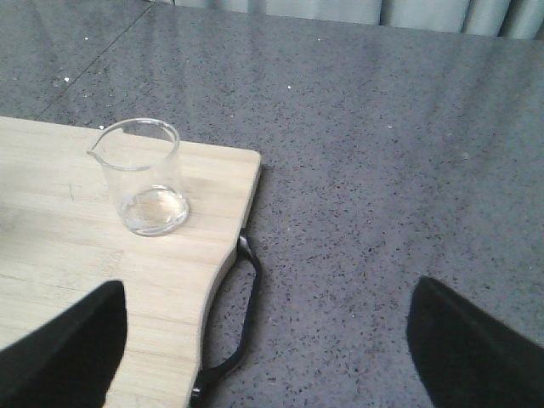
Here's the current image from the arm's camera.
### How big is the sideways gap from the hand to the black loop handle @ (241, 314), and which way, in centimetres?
left: 1.9 cm

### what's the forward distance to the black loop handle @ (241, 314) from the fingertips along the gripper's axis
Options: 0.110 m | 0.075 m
0.110 m

